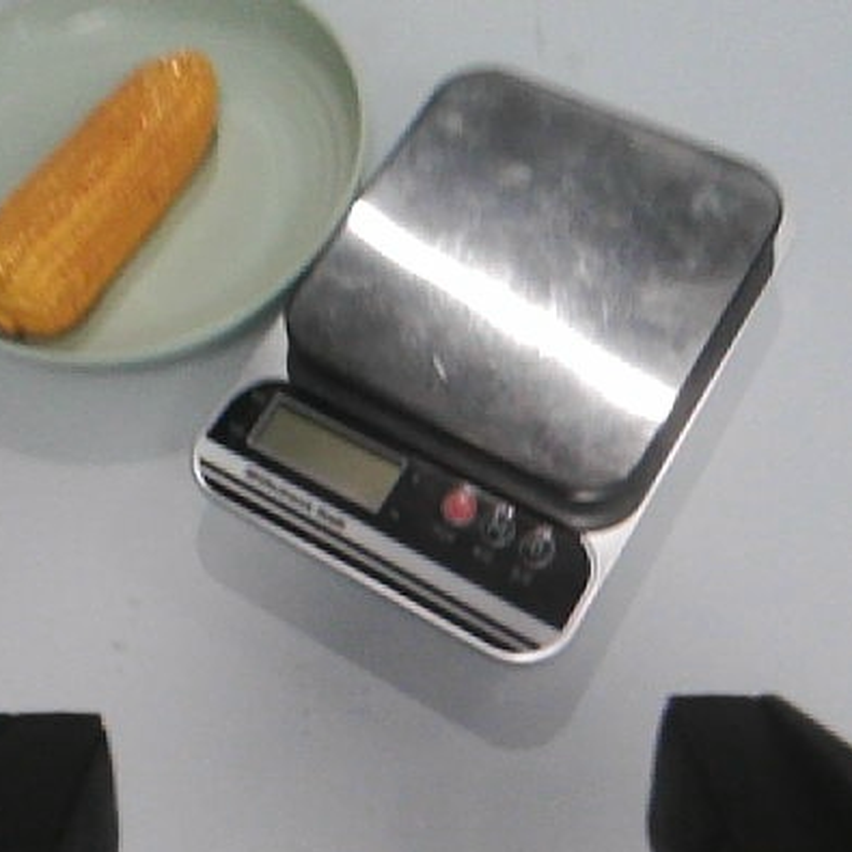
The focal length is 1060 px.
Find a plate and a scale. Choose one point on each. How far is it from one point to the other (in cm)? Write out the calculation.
Plate: at (7, 91), depth ≈ 47.3 cm
Scale: at (473, 400), depth ≈ 35.3 cm
Gap in the image plane ≈ 24.2 cm
Depth gap = 47.3 - 35.3 = 12.0 cm
Straight-line distance = sqrt(gap in the image plane^2 + depth gap^2) = sqrt(24.2^2 + 12.0^2) = 27.0 cm
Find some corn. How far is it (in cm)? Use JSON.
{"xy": [59, 238], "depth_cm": 39.7}
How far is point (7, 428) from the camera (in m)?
0.414
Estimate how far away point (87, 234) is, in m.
0.402
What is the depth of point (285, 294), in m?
0.396
